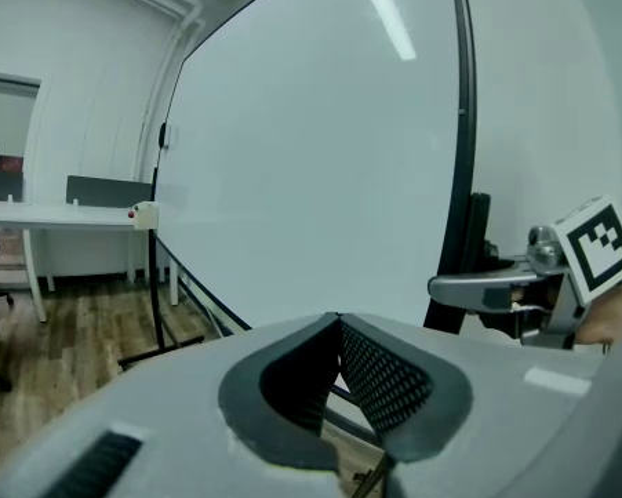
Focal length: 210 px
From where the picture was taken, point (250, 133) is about 15.8 inches away.
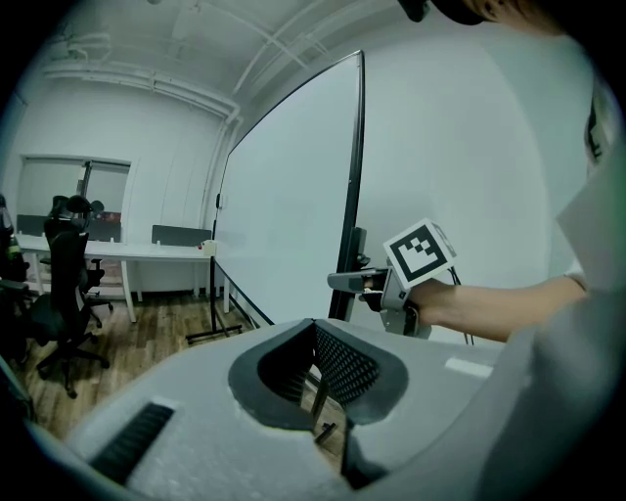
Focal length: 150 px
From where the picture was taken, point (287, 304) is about 15.7 inches away.
